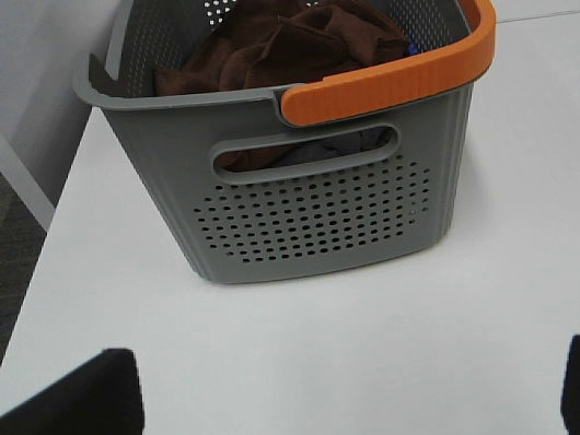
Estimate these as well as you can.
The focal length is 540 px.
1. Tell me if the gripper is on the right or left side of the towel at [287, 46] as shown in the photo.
right
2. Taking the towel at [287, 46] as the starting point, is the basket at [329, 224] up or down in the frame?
down
